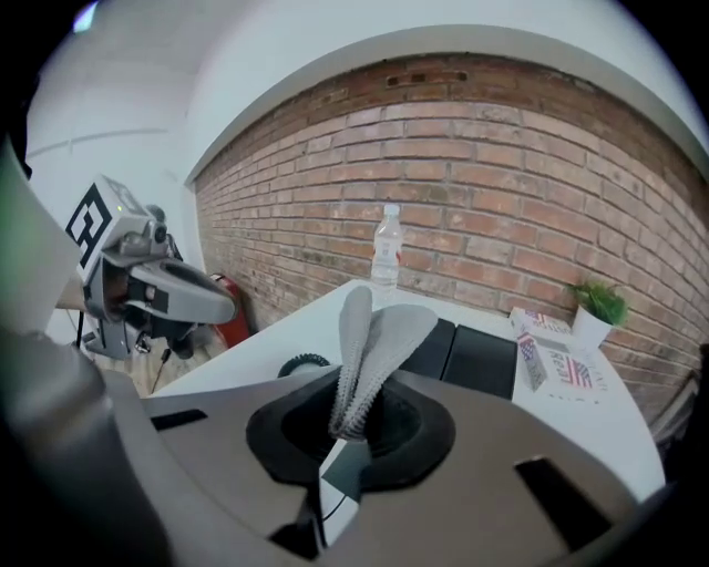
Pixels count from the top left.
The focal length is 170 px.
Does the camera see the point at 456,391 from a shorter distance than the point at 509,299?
Yes
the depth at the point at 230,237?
Around 103.0 centimetres
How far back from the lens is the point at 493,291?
Around 36.1 centimetres
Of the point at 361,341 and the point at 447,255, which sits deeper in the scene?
The point at 447,255
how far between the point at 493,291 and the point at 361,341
Around 43.8 centimetres
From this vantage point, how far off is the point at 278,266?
Around 79.1 centimetres
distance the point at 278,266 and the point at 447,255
Around 73.6 centimetres
